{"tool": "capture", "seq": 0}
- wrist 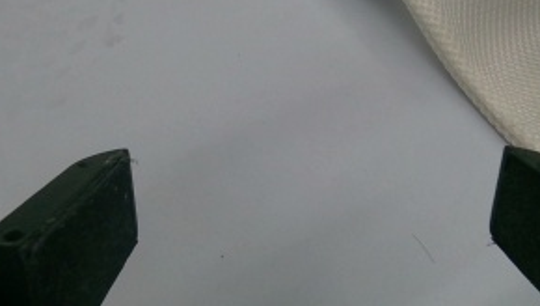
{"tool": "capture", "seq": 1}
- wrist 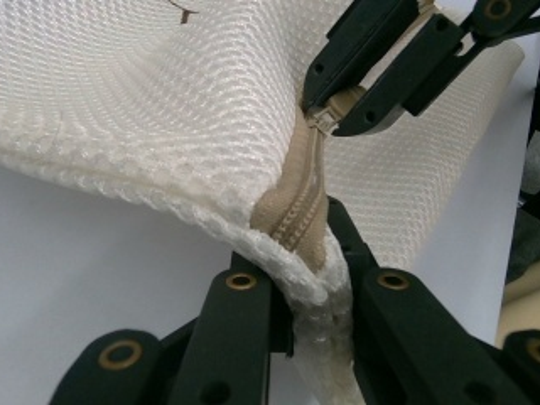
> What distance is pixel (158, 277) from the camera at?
around 137 mm
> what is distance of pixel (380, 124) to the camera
around 107 mm
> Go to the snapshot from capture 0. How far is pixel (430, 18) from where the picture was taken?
around 216 mm
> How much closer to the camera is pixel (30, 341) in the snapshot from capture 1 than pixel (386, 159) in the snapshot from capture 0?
74 mm
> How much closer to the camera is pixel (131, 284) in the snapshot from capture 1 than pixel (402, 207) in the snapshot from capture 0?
42 mm
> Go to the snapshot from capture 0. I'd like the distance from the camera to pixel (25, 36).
around 268 mm
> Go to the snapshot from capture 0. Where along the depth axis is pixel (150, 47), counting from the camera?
around 250 mm
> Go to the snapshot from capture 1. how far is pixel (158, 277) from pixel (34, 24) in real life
around 101 mm
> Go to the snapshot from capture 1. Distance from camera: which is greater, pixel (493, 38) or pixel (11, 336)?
pixel (11, 336)
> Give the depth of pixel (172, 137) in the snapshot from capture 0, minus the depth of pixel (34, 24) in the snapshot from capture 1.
81 mm
